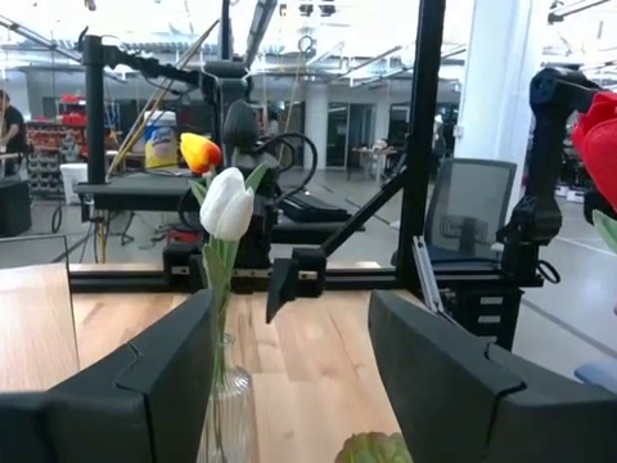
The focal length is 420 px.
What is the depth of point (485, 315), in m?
0.886
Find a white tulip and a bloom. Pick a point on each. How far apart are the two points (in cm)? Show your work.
White tulip: at (225, 211), depth ≈ 27.4 cm
Bloom: at (199, 149), depth ≈ 39.3 cm
Offset in the image plane ≈ 7.3 cm
Depth offset = 39.3 - 27.4 = 11.9 cm
Straight-line distance = sqrt(offset in the image plane^2 + depth offset^2) = sqrt(7.3^2 + 11.9^2) = 14.0 cm
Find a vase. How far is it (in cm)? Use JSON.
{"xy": [223, 417], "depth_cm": 36.8}
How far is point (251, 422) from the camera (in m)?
0.423
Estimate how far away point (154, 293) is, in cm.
74.8
